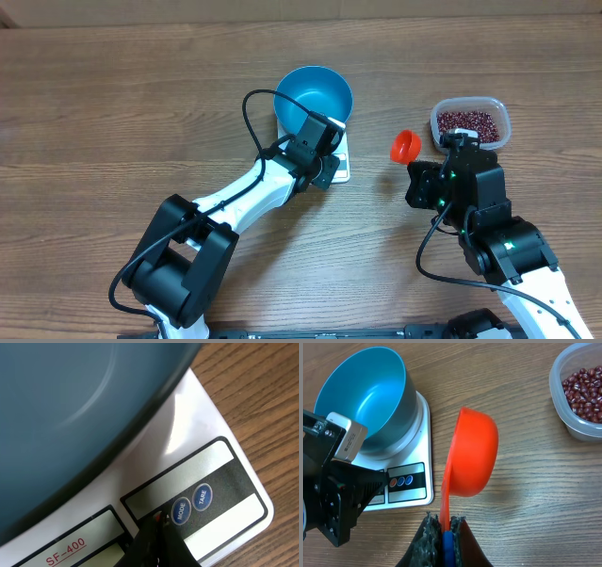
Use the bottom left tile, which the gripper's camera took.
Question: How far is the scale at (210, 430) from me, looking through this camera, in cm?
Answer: 11.2 cm

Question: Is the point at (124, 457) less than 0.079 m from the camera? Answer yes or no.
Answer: No

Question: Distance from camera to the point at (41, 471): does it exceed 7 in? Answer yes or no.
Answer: No

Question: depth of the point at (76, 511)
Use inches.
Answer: 4.3 in

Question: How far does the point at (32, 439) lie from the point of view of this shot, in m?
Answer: 0.113 m

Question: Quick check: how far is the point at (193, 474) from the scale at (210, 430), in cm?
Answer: 2.6 cm

